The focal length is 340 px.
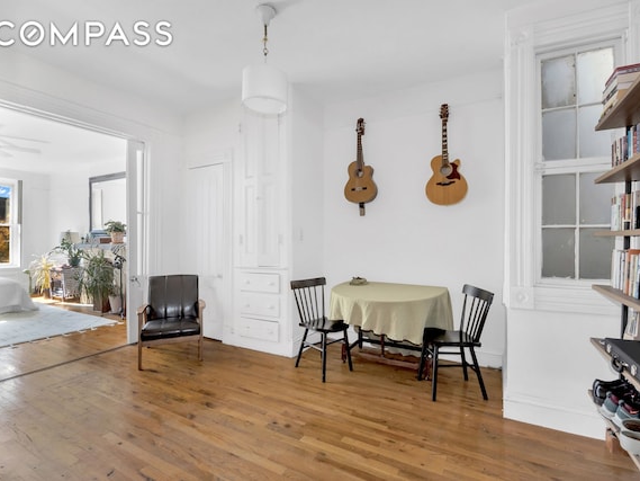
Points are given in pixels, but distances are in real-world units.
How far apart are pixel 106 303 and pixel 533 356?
20.6ft

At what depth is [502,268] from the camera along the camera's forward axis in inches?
128

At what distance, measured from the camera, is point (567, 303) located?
2238 mm

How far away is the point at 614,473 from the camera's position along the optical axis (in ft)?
5.98

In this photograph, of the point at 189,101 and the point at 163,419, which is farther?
the point at 189,101

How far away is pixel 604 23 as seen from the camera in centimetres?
214

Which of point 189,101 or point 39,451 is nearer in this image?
point 39,451

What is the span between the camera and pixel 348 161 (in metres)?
4.08

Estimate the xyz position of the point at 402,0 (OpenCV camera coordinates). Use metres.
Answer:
(0.59, -1.70, 2.38)

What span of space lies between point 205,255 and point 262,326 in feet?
4.14

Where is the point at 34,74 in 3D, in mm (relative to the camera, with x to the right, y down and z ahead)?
(-2632, -1526, 3207)

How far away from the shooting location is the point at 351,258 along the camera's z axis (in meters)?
4.06

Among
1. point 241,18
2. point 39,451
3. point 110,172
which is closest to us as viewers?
point 39,451

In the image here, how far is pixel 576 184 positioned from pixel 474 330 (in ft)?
4.59

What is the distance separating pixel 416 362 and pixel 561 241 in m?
1.71

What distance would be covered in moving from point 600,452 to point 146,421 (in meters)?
2.95

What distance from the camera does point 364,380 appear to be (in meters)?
3.05

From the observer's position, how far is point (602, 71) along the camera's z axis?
7.39ft

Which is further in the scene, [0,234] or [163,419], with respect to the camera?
[0,234]

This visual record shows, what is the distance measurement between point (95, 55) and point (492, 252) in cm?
418

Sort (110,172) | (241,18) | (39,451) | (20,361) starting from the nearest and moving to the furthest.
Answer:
(39,451) → (241,18) → (20,361) → (110,172)

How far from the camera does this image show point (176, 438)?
2.21 meters

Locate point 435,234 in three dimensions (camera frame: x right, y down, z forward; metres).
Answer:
(1.24, -0.06, 3.57)
